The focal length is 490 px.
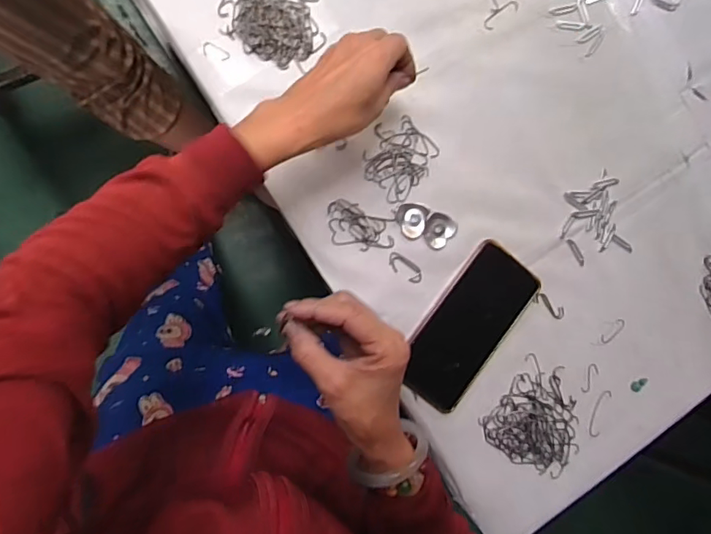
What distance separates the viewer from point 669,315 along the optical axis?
519 mm

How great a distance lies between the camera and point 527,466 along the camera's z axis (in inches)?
19.58

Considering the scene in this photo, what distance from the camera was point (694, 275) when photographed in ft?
1.712

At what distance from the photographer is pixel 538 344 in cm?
50.0

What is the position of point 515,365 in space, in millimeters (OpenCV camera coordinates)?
(166, 102, 498)

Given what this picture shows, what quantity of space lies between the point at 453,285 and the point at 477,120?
171 mm

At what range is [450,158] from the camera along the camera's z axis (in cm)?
48.7

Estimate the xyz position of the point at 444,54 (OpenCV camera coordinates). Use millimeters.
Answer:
(91, -214, 491)

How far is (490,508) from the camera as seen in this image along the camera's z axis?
19.40 inches

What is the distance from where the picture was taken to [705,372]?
0.520m

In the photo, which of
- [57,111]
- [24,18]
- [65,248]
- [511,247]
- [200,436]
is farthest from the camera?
[57,111]

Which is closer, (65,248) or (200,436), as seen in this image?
(65,248)

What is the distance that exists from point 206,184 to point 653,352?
0.489 meters

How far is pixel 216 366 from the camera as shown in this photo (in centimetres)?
56.9

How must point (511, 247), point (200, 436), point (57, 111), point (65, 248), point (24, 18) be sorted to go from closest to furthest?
point (65, 248)
point (200, 436)
point (511, 247)
point (24, 18)
point (57, 111)

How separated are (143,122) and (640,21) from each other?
733mm

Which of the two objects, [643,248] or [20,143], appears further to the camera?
[20,143]

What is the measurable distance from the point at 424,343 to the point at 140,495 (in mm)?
272

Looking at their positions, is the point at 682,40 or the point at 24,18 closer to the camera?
the point at 682,40

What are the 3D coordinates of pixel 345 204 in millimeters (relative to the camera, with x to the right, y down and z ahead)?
(-9, -60, 474)

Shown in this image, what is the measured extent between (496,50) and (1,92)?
1.078m

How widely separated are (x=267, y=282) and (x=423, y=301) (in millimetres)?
750

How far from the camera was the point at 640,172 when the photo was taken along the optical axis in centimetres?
51.2
